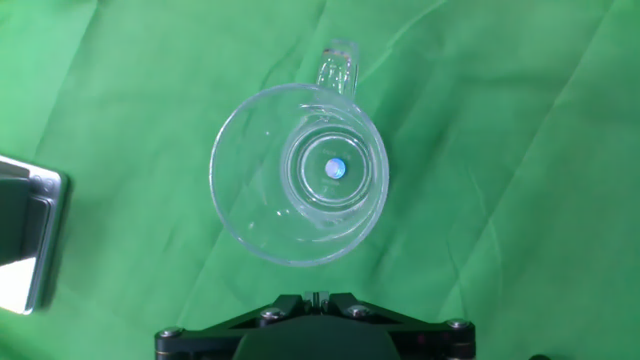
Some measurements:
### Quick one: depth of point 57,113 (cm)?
approximately 38.9 centimeters

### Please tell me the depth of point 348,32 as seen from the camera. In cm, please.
approximately 34.2 centimeters

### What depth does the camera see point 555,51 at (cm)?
approximately 31.7 centimeters

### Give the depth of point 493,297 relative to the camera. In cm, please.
approximately 33.3 centimeters

